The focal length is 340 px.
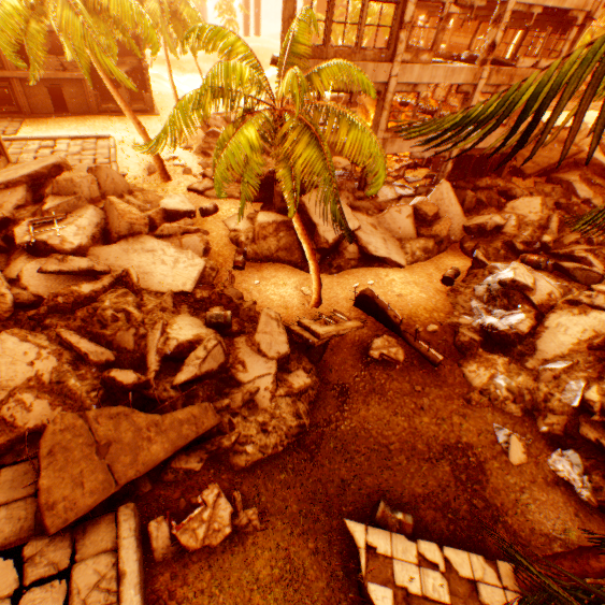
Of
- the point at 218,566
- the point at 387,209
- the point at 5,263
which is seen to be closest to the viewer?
the point at 218,566

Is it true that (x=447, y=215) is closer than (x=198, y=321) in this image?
No

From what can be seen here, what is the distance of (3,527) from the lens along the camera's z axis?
23.0 ft

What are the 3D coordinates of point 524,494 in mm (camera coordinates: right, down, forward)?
(5630, 4873, 9151)

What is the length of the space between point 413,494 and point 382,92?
15.1m

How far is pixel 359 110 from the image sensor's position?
28343 mm

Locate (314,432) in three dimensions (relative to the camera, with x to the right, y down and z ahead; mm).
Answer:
(321, 3758, 10132)

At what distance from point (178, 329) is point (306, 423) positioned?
4767 millimetres

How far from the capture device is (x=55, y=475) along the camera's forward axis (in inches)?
271

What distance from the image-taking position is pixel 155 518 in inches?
277

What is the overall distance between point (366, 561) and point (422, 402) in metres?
4.60

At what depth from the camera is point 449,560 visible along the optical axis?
779cm

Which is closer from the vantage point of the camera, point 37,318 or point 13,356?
point 13,356

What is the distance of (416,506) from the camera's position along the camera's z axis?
8.89 meters

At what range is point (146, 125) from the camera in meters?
28.8

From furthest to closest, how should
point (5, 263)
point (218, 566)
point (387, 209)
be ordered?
1. point (387, 209)
2. point (5, 263)
3. point (218, 566)

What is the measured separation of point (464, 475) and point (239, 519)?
5.96 m

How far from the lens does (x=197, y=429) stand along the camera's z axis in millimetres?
8323

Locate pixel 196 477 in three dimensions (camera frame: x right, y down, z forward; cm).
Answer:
(-255, 416, 824)

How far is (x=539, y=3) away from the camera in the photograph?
1485 cm

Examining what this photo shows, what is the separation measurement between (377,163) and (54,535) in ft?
36.8

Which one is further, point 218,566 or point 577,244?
point 577,244

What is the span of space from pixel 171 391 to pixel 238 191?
13066 mm
